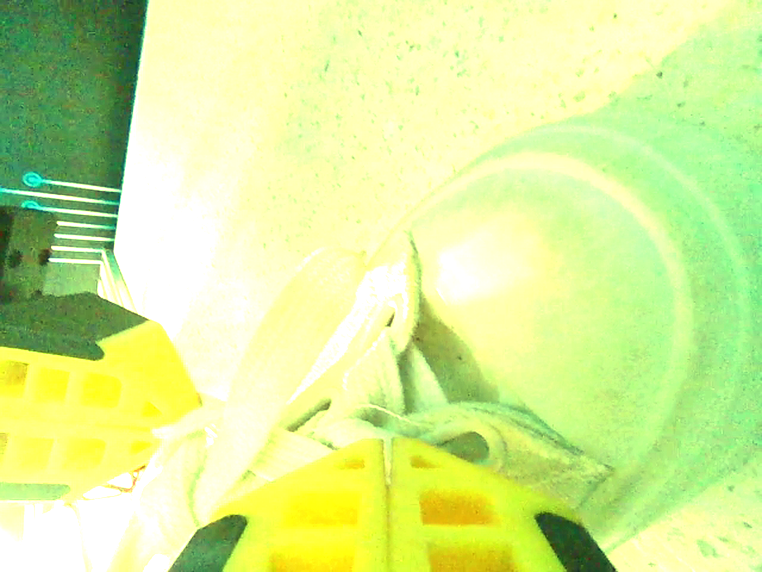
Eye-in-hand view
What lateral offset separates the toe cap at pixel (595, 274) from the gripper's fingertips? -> Estimate: 3.4cm to the right.
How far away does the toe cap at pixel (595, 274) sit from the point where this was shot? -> The toe cap at pixel (595, 274) sits about 7.6cm away.
